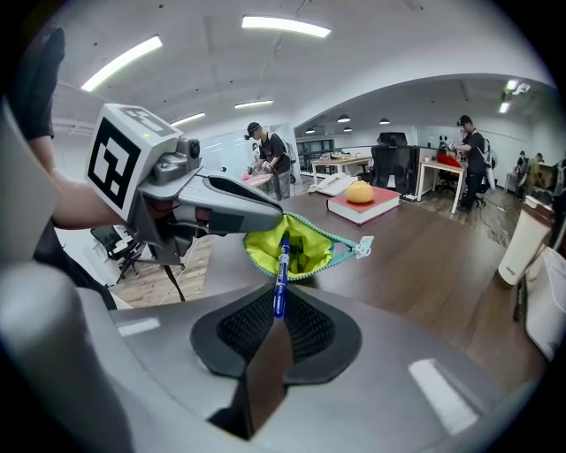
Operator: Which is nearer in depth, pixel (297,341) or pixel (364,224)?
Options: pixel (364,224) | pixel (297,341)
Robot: pixel (297,341)
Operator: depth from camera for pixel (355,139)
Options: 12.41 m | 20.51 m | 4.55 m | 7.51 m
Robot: 4.55 m
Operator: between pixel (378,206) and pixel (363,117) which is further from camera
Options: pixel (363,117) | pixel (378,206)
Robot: pixel (363,117)
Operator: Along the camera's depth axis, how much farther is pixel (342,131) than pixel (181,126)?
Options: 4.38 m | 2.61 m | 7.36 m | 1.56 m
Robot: 1.56 m
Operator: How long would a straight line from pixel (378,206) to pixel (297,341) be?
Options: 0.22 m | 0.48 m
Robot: 0.48 m
